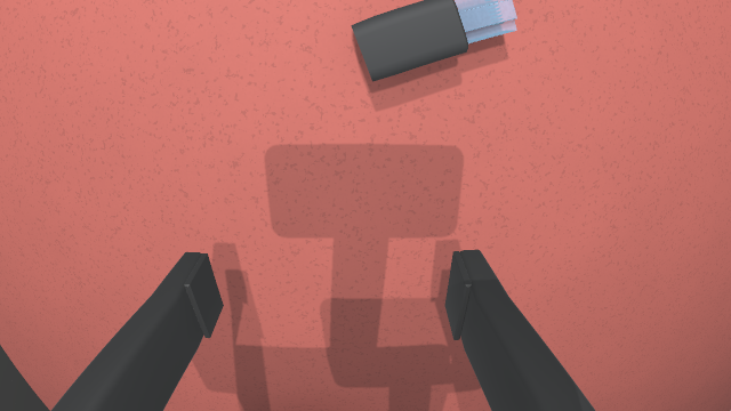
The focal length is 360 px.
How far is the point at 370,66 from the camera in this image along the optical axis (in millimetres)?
80

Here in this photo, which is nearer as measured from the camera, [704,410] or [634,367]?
[634,367]

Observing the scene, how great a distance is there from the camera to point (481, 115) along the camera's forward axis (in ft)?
0.328

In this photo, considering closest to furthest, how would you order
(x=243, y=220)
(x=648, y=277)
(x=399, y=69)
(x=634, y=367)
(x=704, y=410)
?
(x=399, y=69)
(x=243, y=220)
(x=648, y=277)
(x=634, y=367)
(x=704, y=410)

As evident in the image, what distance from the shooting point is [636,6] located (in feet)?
0.267

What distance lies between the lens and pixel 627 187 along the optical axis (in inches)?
4.43

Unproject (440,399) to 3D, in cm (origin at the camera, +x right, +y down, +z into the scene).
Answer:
(3.9, 10.1, 16.6)

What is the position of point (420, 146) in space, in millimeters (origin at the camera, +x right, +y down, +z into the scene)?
(16, -17, 104)

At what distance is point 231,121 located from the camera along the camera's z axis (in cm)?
9.8

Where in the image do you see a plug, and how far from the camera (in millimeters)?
(428, 32), 76 millimeters

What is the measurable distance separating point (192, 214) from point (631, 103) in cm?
15.5

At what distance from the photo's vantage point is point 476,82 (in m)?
0.095

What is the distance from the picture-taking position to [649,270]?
133 millimetres

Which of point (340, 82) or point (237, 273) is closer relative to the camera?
point (340, 82)

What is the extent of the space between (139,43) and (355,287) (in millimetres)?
109

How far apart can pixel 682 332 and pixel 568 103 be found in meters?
0.201

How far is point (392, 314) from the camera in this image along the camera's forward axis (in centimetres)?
13.5

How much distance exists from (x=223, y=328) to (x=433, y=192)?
0.101 m
